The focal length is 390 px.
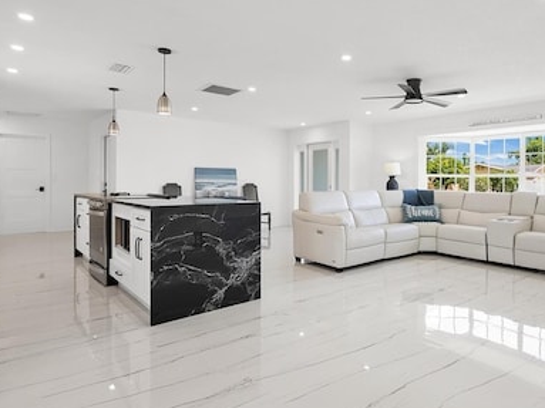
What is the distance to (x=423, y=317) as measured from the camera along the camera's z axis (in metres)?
3.08

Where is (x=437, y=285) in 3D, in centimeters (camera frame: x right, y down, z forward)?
(177, 86, 401)

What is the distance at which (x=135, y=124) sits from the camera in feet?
26.1

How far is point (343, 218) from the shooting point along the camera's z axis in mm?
4898

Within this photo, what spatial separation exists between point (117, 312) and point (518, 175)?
634cm

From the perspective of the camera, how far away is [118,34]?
12.2ft

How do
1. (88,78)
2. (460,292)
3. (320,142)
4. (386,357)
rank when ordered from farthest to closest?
(320,142) → (88,78) → (460,292) → (386,357)

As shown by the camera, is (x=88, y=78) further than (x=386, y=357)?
Yes

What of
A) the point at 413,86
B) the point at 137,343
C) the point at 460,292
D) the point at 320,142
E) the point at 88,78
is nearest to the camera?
the point at 137,343

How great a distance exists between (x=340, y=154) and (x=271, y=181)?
2.21m

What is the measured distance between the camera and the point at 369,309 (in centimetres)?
335

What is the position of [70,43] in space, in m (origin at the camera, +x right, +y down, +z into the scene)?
(-1.90, -1.56, 4.07)

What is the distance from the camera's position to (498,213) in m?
5.43

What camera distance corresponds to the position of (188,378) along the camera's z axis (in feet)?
7.67

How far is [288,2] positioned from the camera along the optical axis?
2.81m

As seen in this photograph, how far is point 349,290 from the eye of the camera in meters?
3.96

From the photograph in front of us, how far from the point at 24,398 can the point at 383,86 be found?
472cm

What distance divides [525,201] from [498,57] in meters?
2.45

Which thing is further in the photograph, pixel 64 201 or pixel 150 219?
pixel 64 201

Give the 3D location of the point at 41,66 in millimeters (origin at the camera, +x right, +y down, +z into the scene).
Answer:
(-2625, -1622, 4982)

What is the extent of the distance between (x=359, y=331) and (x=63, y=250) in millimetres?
5429

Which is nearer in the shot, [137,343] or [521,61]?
[137,343]

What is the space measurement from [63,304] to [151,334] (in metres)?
1.26
